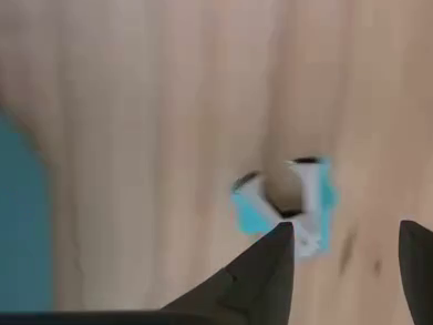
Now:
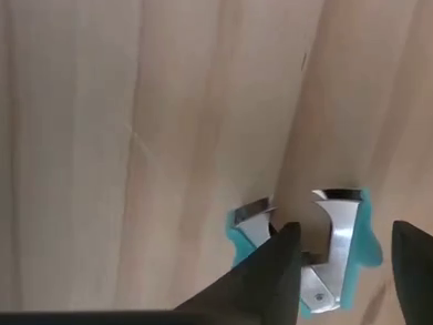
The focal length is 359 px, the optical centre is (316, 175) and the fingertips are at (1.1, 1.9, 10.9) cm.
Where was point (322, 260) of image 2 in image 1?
[302, 211]
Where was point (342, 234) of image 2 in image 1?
[312, 189]
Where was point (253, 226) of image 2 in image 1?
[248, 189]
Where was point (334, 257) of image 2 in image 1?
[310, 208]
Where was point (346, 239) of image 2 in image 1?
[316, 193]
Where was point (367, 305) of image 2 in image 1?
[342, 249]
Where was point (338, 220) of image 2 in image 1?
[307, 179]
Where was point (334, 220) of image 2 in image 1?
[304, 179]
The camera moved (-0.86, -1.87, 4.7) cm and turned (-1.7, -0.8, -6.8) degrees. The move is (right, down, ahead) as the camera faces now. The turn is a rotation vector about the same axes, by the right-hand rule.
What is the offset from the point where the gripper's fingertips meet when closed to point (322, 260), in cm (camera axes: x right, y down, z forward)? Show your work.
Same point in image 1: (302, 211)
Lens distortion: small
Corrected for the turn = (302, 211) rotated by (1.7, 0.8, 6.8) degrees = (304, 199)
Disparity in y = 199 - 260 = -61 px
Pixels from centre = 199 - 175 = 24 px
Depth = (focal length * move down - pixels from centre * move ahead) / disparity = (359 * (-1.87) - 24 * 4.7) / (-61) = (-671.33 - 112.8) / (-61) = -784.13 / (-61) = 12.9 cm
Right of the camera = (x - centre x) * depth / focal length = (322 - 316) * 12.9 / 359 = 0.2 cm
Down from the camera = (y - centre y) * depth / focal length = (260 - 175) * 12.9 / 359 = 3.1 cm
From the fingertips = (right, down, depth) - fingertips = (0.2, 3.1, 12.9) - (1.1, 1.9, 10.9) = (-0.9, 1.2, 2.0) cm
Between the fingers? no
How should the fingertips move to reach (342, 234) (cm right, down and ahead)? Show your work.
Same point in image 1: (312, 189)
Lens distortion: small
Corrected for the turn = (312, 189) rotated by (1.7, 0.8, 6.8) degrees = (316, 178)
Disparity in y = 178 - 234 = -56 px
Pixels from centre = 178 - 175 = 3 px
Depth = (focal length * move down - pixels from centre * move ahead) / disparity = (359 * (-1.87) - 3 * 4.7) / (-56) = (-671.33 - 14.1) / (-56) = -685.43 / (-56) = 12.2 cm
Right of the camera = (x - centre x) * depth / focal length = (342 - 316) * 12.2 / 359 = 0.9 cm
Down from the camera = (y - centre y) * depth / focal length = (234 - 175) * 12.2 / 359 = 2.0 cm
From the fingertips = (right, down, depth) - fingertips = (0.9, 2.0, 12.2) - (1.1, 1.9, 10.9) = (-0.2, 0.1, 1.3) cm
Between the fingers? maybe
